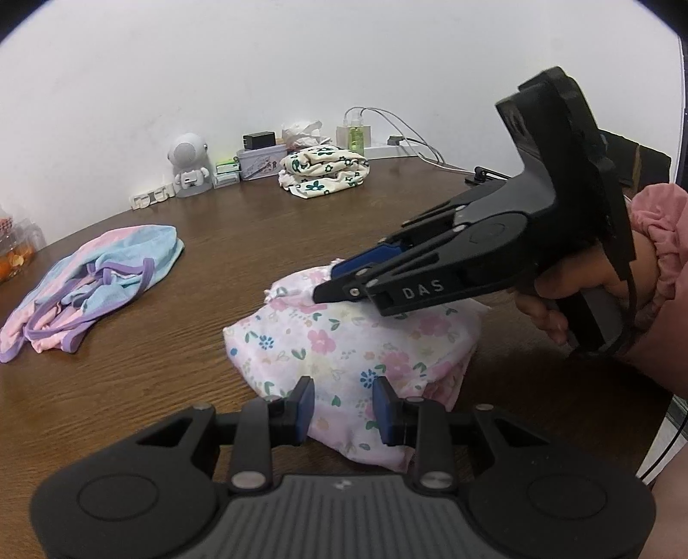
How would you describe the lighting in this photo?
Fairly even indoor lighting
When you look at this picture and think about how far things are from the camera, which would you say is nearer, point (136,313) or point (541,92)? Answer in JSON.
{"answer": "point (541,92)"}
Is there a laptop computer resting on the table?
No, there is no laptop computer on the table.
Is point (459,337) farther from the camera than point (172,365)? Answer in JSON.
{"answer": false}
Please report the distance between the lens and point (548,154). Use mm. Answer in JSON.
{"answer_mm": 95}
More than 94 mm between the camera and the pink floral garment at (353,344)? Answer in JSON.
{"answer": true}
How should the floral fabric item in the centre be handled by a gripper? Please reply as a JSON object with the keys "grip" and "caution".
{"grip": "Pinch a fold of the fabric gently between the jaws", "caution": "Lift slowly to avoid snagging or stretching the cloth"}
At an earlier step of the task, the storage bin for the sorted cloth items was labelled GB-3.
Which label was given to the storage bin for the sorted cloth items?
The storage bin was labelled GB-3.
